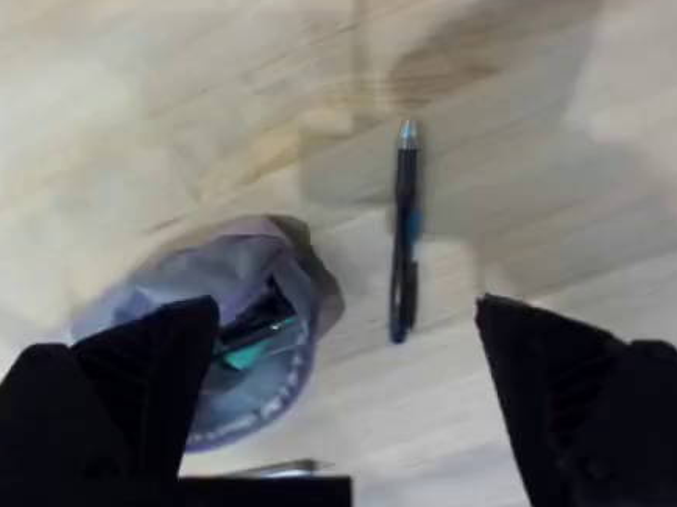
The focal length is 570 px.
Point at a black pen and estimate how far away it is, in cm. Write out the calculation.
Pixel: (406, 184)
Opposite edges: (402, 342), (410, 121)
Size in the image = √((410 − 402)² + (342 − 121)²) = 221 px
True size ≈ 14.1 cm
Depth = focal length × true size ÷ size in the image = 570 × 14.1 ÷ 221 = 36.4 cm
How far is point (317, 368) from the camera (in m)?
0.40
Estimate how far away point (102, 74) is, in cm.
35.5
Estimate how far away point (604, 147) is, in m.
0.32
